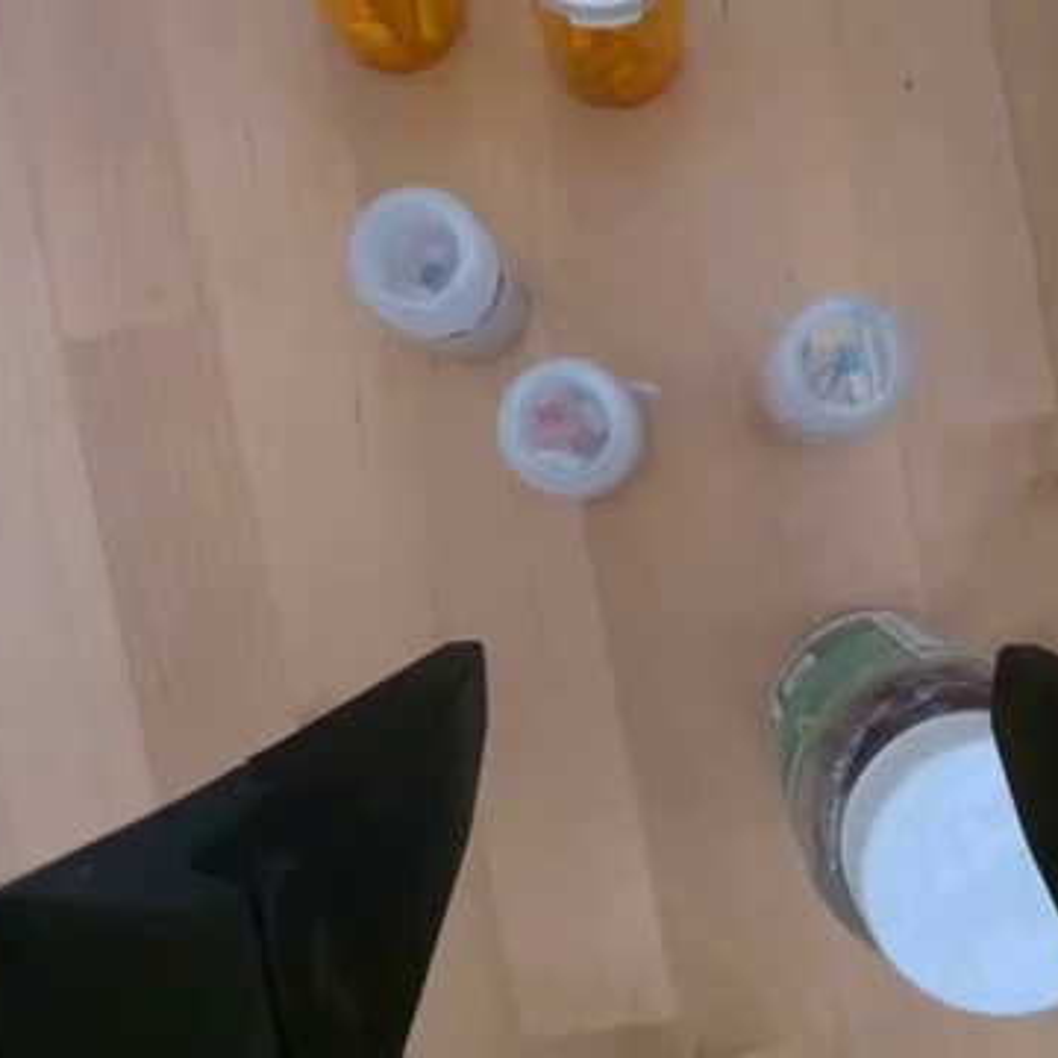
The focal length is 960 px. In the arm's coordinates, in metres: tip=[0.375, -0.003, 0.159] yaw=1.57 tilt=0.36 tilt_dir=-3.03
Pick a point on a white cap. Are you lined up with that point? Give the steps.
White cap: pixel (927, 824)
Where the gripper would land: (724, 597)
Error right in the picture ~ 0.032 m
Error up in the picture ~ -0.032 m
Picture right, in the arm's axes = (cos(yaw), sin(yaw)) = (cos(1.57), sin(1.57)) = (0.001, 1.000)
Picture up, in the arm's axes = (-sin(yaw), cos(yaw)) = (-1.000, 0.001)
Move = error right * picture right + error up * picture up = 0.032 * (0.001, 1.000) + (-0.032) * (-1.000, 0.001) = (0.032, 0.032) m
New position = tip + move = (0.375, -0.003) + (0.032, 0.032) = (0.407, 0.029) m
Distance to move = sqrt(0.032**2 + 0.032**2) = 0.045 m
Lined up (within 0.02 m)? 0.045 >= 0.02, so no
